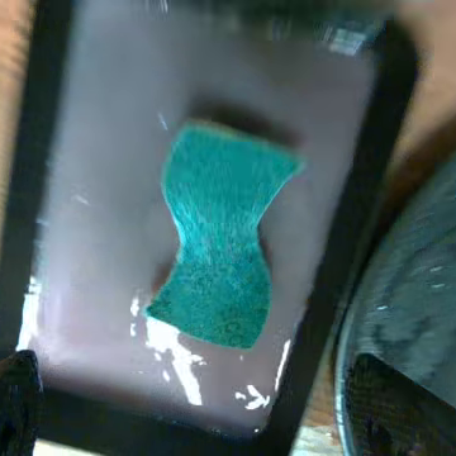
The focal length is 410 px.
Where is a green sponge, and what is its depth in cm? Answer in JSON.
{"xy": [229, 171], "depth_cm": 22.0}
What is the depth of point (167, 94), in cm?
23.9
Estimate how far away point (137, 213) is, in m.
0.255
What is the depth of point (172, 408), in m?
0.280
